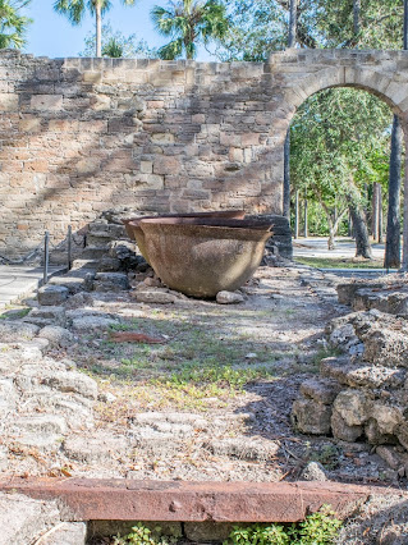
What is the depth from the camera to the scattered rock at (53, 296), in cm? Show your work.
Edges: (37, 294), (69, 294)
True size parallel to the image plane ≈ 35.2 cm
Apparent size = 69 − 37 = 32 px
Focal length ≈ 660 px
Distance from the camera = focal length × true size / apparent size = 660 × 35.2 / 32 = 726.0 cm
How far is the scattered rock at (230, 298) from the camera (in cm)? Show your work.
Edges: (215, 297), (244, 297)
True size parallel to the image plane ≈ 31.0 cm
Apparent size = 244 − 215 = 29 px
Distance from the camera = focal length × true size / apparent size = 660 × 31.0 / 29 = 705.5 cm
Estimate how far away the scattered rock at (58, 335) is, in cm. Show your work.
Edges: (39, 330), (73, 341)
True size parallel to the image plane ≈ 26.6 cm
Apparent size = √((73 − 39)² + (341 − 330)²) = 36 px
Distance from the camera = focal length × true size / apparent size = 660 × 26.6 / 36 = 487.7 cm
